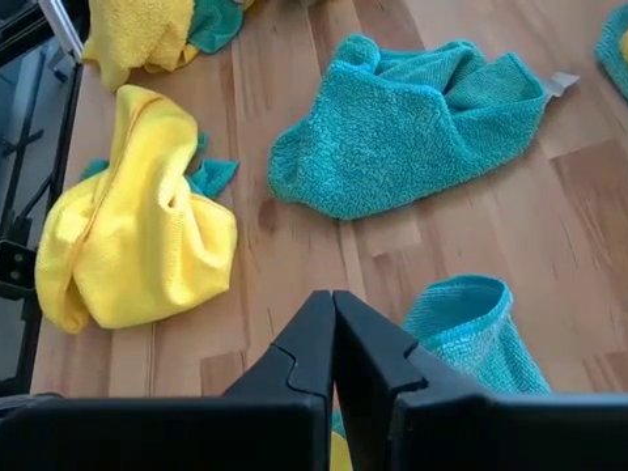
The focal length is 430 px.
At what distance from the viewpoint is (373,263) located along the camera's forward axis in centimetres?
29.1

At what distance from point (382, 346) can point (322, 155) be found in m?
0.24

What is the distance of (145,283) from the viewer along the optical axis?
0.31 meters

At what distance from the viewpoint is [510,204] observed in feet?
0.89

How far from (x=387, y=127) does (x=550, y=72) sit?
11.7 centimetres

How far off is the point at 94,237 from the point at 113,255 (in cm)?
2.0

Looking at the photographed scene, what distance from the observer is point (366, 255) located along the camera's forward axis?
29.5cm

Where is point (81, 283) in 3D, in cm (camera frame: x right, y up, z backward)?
(-18.0, -3.7, -32.0)

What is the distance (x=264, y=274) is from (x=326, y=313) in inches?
9.21

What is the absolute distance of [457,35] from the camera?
33.8 cm

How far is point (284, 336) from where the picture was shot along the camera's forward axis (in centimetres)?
7.7

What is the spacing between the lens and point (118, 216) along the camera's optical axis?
0.34 m

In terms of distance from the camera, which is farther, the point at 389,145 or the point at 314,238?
the point at 314,238

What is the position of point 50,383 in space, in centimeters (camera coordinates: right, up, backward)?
(-23.1, -13.0, -35.9)

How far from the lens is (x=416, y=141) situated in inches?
11.09

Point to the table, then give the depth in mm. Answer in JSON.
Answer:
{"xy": [602, 249], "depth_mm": 242}

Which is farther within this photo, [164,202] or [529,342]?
[164,202]
